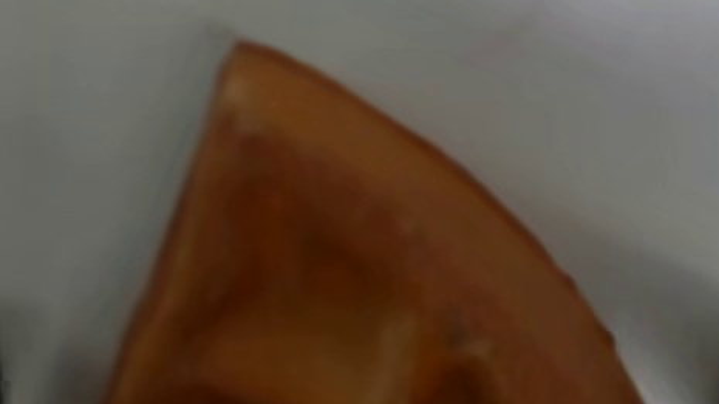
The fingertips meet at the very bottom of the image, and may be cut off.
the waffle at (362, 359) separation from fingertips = 2 cm
